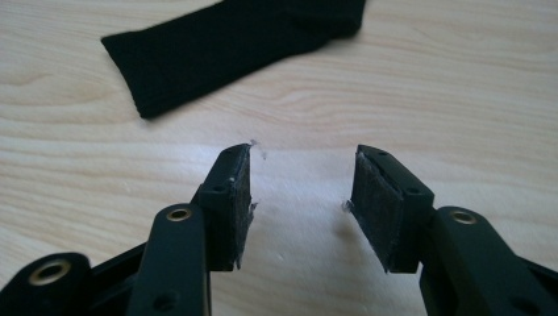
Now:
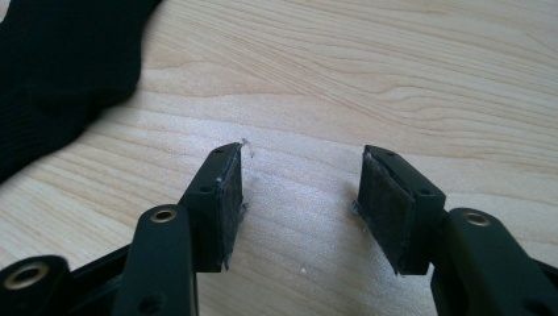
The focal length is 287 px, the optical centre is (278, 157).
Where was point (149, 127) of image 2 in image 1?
[72, 155]
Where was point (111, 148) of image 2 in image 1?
[38, 178]
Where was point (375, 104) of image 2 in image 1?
[272, 109]
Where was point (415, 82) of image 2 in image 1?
[309, 84]
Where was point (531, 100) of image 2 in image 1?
[411, 88]
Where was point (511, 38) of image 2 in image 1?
[399, 34]
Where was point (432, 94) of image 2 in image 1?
[323, 93]
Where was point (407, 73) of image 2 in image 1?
[303, 77]
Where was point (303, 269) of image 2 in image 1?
moved
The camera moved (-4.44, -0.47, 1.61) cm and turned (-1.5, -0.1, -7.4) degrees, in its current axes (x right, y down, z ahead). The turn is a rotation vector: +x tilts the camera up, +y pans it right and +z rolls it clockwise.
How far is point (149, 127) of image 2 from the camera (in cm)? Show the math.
Same point in image 1: (72, 155)
Lens distortion: small
Without the rotation = (72, 155) rotated by (1.5, 0.1, 7.4) degrees = (75, 121)
Shift in x = 75 − 149 = -74 px
Pixels from centre = 75 − 278 = -203 px
Depth = (focal length × move right − pixels from centre × move ahead) / shift = (287 × (-4.44) − (-203) × 1.61) / (-74) = (-1274.28 − (-326.83)) / (-74) = -947.45 / (-74) = 12.8 cm
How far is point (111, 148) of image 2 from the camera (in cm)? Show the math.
Same point in image 1: (38, 178)
Lens distortion: small
Without the rotation = (38, 178) rotated by (1.5, 0.1, 7.4) degrees = (39, 139)
Shift in x = 39 − 111 = -72 px
Pixels from centre = 39 − 278 = -239 px
Depth = (focal length × move right − pixels from centre × move ahead) / shift = (287 × (-4.44) − (-239) × 1.61) / (-72) = (-1274.28 − (-384.79)) / (-72) = -889.49 / (-72) = 12.4 cm
